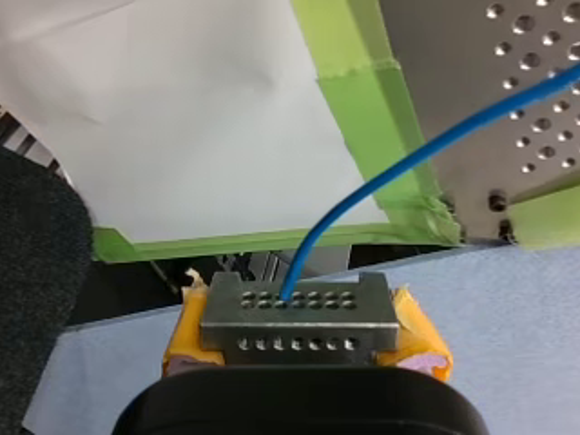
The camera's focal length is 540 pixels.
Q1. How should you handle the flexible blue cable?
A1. Move it gently and avoid kinking or pulling it hard.

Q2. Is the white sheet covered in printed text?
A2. No, the white sheet looks blank.

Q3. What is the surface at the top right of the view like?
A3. Grey metal with many holes

Q4. Given the point at (x=154, y=298) and the point at (x=269, y=53), return the one farther from the camera.
A4. the point at (x=154, y=298)

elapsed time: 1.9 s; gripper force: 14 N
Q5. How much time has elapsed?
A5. 1.9 s

